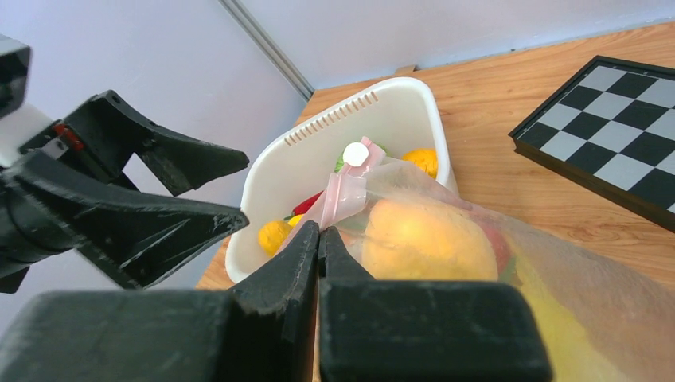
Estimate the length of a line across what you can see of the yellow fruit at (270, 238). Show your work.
Actual span ≈ 5.5 cm
Edges: (261, 247), (286, 223)
Span in pixels = √((286 - 261)² + (247 - 223)²) = 35 px
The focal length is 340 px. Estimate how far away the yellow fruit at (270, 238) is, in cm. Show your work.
Distance = focal length · actual span / span in pixels = 340 · 5.5 / 35 = 53.4 cm
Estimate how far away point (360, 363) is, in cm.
3.0
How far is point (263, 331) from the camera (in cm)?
4.7
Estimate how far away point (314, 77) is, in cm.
97.5
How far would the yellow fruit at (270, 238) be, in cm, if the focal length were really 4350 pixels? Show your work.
Distance = focal length · actual span / span in pixels = 4350 · 5.5 / 35 = 683.6 cm
